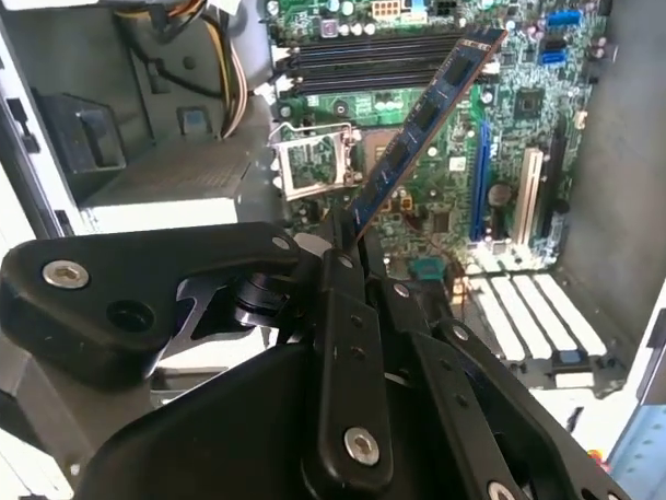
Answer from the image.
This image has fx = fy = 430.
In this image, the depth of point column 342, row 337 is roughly 0.084 m.
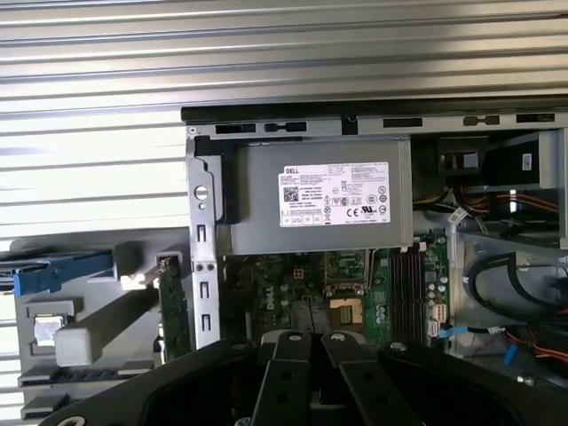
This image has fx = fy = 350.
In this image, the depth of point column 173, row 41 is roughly 0.392 m.
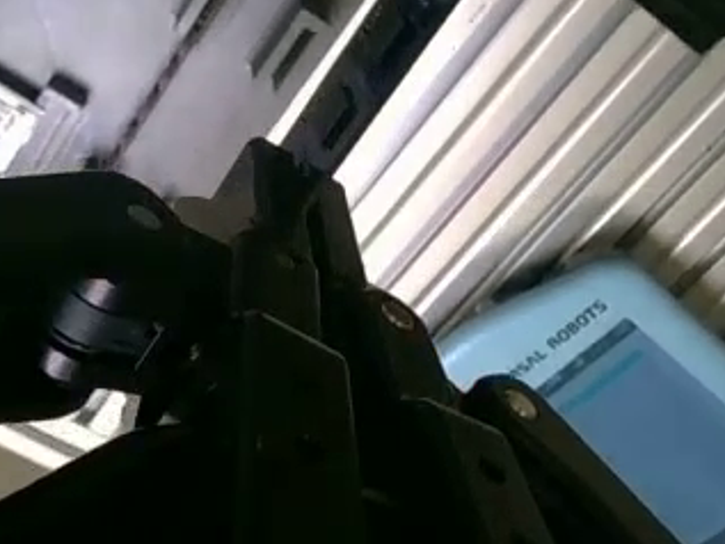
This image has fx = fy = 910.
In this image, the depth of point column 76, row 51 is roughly 0.350 m.
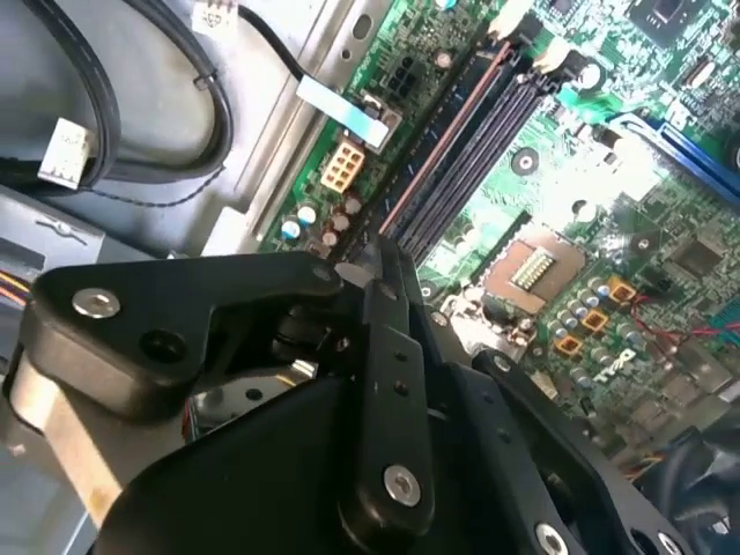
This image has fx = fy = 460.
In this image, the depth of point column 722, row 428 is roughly 0.203 m.
